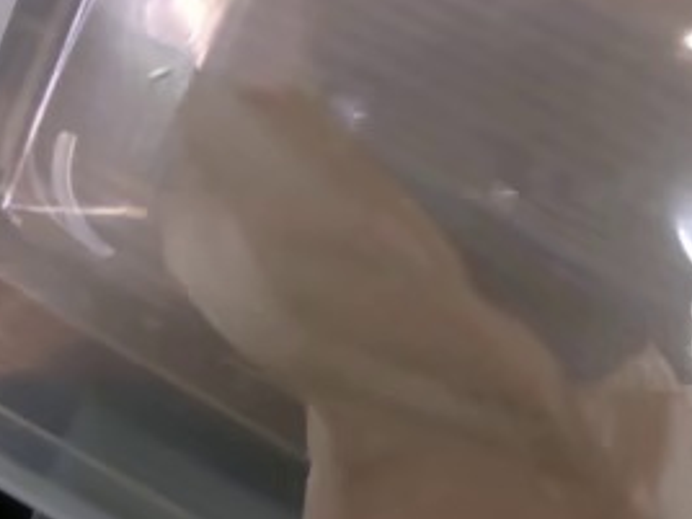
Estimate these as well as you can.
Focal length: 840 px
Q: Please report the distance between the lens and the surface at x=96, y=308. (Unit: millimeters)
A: 274 millimeters.
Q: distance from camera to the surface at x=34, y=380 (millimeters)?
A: 281 millimeters.
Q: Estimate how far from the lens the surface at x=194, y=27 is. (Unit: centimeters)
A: 26.6 centimeters.
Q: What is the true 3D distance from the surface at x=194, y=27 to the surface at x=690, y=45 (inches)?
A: 5.6 inches.
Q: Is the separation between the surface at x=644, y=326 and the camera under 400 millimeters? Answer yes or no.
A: Yes.
